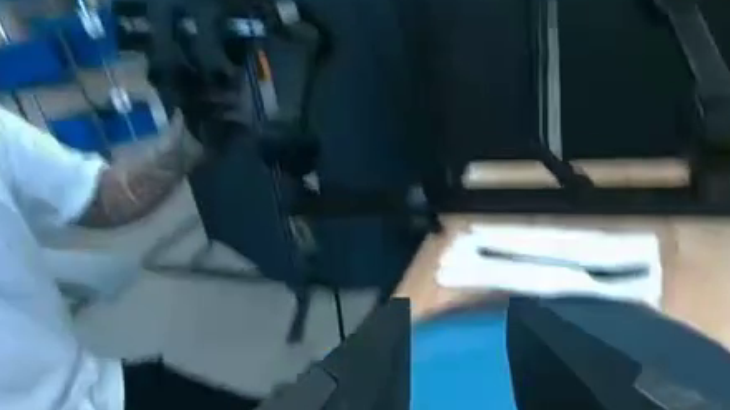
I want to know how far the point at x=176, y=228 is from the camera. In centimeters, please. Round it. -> I'd estimate 296 centimeters.
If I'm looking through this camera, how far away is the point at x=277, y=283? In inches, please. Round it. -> Roughly 89 inches from the viewpoint.
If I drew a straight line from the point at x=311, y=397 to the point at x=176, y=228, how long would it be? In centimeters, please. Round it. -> Around 307 centimeters.
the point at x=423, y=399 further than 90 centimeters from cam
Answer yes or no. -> No
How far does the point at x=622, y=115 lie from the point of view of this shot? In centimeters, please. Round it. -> The camera is 132 centimeters from the point at x=622, y=115.
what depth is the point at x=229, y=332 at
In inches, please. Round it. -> Estimated at 78 inches.
